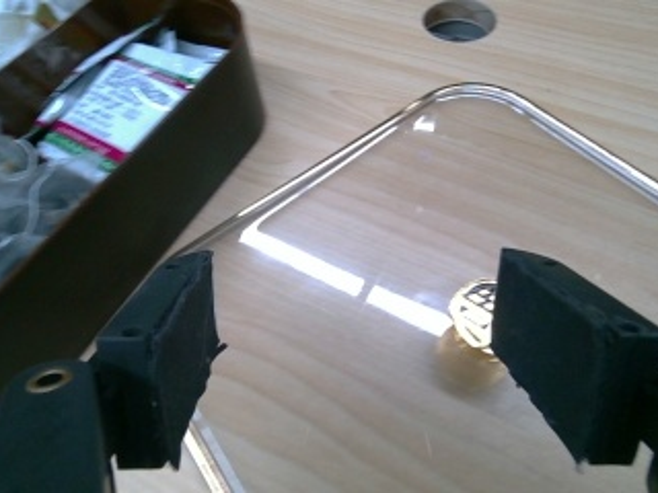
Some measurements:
> What's the depth to point [523, 62]?
29 centimeters
> From where this photo was taken, how far away is point [56, 177]?
19 centimeters
> Find the distance between point [42, 81] and the camera.
26 centimeters
